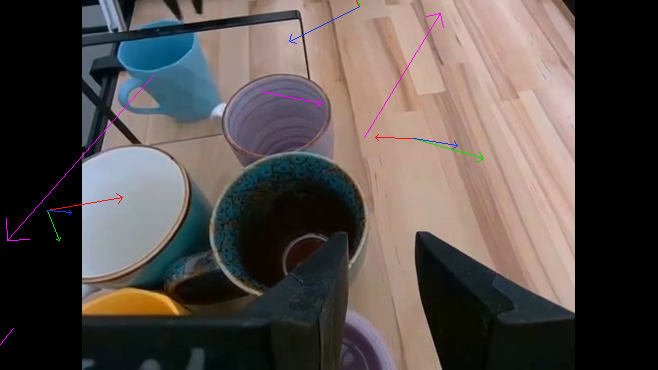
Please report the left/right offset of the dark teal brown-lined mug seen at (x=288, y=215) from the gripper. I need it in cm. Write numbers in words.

Seven centimetres left

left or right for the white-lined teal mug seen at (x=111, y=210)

Left

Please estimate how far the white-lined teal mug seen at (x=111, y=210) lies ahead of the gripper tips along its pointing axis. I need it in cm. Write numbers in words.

Nine centimetres

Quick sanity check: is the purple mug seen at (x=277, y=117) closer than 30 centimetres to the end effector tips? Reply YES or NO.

YES

